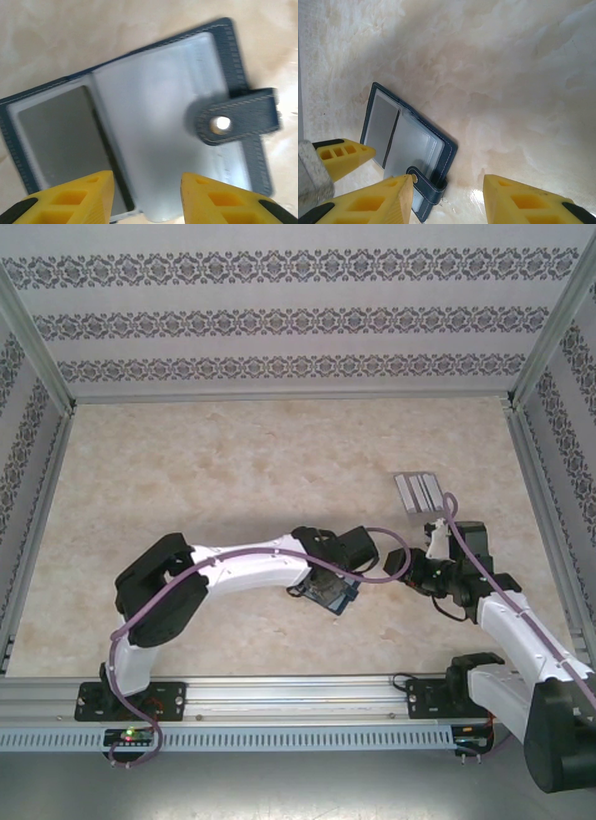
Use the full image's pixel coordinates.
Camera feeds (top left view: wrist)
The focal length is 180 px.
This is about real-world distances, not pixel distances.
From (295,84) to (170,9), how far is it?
79mm

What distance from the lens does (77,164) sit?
120mm

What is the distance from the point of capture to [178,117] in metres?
0.108

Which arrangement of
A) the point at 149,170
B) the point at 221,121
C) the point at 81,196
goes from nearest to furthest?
the point at 81,196, the point at 221,121, the point at 149,170

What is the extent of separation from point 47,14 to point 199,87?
0.349 feet

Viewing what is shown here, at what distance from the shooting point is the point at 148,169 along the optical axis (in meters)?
0.113

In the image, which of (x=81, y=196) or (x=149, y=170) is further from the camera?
(x=149, y=170)

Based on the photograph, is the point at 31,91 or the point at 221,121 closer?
the point at 221,121

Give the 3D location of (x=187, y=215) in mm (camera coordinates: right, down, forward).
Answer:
(18, 45, 80)

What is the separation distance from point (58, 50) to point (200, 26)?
0.295ft

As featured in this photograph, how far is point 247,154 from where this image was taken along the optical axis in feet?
0.355

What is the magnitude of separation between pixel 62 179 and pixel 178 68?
0.342ft

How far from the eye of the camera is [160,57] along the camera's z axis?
10.6cm

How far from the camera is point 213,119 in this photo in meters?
0.093

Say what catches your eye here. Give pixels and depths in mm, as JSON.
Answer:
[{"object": "card holder", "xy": [140, 117], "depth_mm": 109}, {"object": "dark grey card", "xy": [56, 135], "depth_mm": 120}]

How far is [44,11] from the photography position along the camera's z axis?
0.382 feet

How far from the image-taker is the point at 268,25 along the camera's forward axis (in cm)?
9.5

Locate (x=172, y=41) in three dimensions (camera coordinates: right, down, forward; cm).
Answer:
(1.5, -4.1, 10.4)
